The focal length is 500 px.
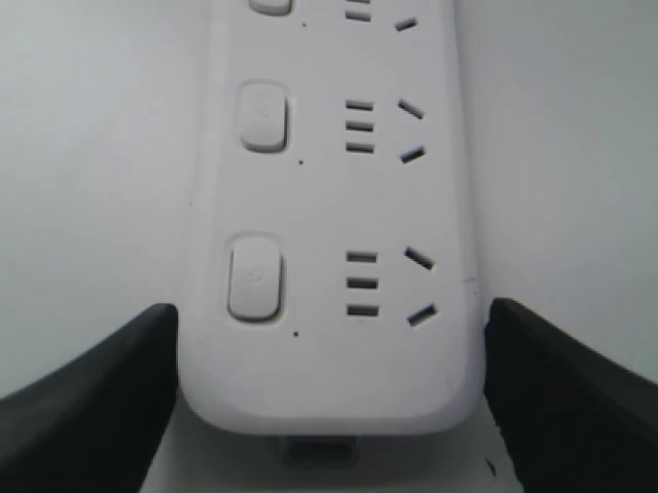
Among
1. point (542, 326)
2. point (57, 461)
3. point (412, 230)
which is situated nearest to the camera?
point (57, 461)

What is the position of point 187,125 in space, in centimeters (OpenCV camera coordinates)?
(-4.3, -3.0, 15.5)

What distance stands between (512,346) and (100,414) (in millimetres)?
78

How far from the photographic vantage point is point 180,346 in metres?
0.111

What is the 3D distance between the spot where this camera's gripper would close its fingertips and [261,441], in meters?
0.032

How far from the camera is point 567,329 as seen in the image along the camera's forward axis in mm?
156

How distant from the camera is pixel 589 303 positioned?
16.0cm

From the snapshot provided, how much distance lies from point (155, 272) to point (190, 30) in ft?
0.266

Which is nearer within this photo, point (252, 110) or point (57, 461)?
point (57, 461)

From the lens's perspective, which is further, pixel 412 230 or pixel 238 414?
pixel 412 230

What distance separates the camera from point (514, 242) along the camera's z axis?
162mm

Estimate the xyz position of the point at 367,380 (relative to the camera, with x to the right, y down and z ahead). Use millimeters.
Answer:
(9, 35, 112)

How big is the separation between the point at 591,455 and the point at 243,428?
0.065 meters

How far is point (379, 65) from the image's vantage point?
141 millimetres

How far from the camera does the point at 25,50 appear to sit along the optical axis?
0.154 meters

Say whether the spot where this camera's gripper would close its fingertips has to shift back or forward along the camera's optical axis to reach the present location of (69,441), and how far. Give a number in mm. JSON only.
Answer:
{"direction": "back", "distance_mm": 47}

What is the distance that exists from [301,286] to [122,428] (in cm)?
4.6

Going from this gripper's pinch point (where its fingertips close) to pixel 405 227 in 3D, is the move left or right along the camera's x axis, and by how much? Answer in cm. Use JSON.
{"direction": "right", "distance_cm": 1.8}

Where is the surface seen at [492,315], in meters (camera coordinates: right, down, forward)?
(0.037, 0.021, 0.115)

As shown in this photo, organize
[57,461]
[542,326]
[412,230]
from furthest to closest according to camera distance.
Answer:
[412,230], [542,326], [57,461]

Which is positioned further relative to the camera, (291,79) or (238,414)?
(291,79)

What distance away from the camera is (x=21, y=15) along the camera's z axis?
0.157 metres

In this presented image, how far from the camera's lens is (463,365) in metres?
0.117

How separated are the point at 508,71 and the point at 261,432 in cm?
14.8

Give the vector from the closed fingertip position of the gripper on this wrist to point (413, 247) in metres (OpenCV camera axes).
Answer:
(0.020, -0.026, 0.005)

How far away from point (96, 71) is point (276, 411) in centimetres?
11.5

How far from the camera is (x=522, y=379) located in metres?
0.101
